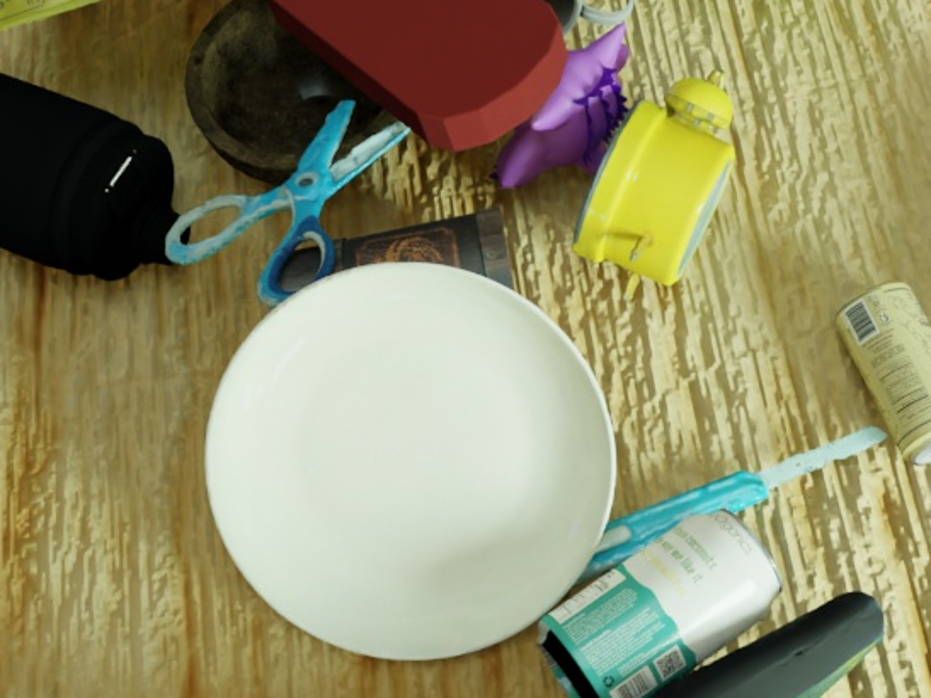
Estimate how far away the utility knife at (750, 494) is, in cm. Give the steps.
Opposite edges: (591, 557), (878, 427)
Real span across the line of sight ≈ 14.6 cm
Span in pixels = √((878 − 591)² + (557 − 427)²) = 315 px
Focal length ≈ 1560 px
Distance from the camera = focal length × real span / span in pixels = 1560 × 14.6 / 315 = 72.3 cm
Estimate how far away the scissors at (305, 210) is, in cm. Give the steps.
Opposite edges: (193, 264), (395, 121)
Real span across the line of sight ≈ 11.8 cm
Span in pixels = √((395 − 193)² + (264 − 121)²) = 247 px
Distance from the camera = focal length × real span / span in pixels = 1560 × 11.8 / 247 = 74.5 cm
